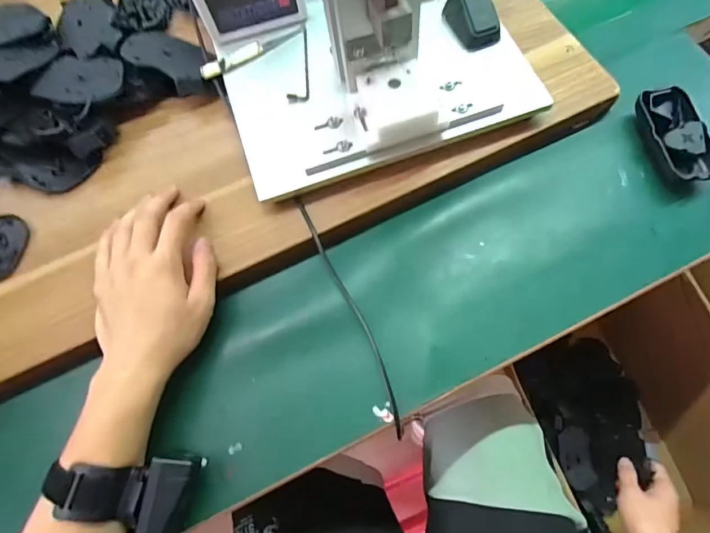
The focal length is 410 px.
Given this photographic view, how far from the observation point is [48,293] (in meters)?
0.41

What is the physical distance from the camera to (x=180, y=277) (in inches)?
14.51

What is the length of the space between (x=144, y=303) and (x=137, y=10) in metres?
0.39

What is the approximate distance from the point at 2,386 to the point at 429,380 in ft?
1.22

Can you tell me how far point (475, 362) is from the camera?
1.216 feet

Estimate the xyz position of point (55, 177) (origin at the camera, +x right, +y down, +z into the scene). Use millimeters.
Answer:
(-300, -90, 440)

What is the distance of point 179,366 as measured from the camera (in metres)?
0.37

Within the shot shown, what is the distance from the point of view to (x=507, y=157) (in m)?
0.43

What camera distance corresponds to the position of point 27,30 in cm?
51.8

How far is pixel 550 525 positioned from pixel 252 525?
1.142 ft

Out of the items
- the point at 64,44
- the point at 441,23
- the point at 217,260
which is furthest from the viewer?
the point at 64,44

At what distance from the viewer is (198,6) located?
42.5cm

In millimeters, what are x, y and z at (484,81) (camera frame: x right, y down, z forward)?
(129, -183, 403)

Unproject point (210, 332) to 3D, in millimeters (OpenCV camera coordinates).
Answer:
(-129, 60, 384)

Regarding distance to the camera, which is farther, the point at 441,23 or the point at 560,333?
the point at 441,23

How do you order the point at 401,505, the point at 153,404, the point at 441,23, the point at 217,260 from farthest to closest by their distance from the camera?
the point at 401,505, the point at 441,23, the point at 217,260, the point at 153,404

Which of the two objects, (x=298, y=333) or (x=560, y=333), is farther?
(x=298, y=333)

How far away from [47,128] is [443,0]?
1.405 ft

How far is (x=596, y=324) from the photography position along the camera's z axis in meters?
1.05

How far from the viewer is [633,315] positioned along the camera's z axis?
0.98m

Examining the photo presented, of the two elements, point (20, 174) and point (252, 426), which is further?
point (20, 174)

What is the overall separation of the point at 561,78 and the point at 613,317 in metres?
0.82

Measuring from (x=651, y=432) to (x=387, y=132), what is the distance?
1.09 meters
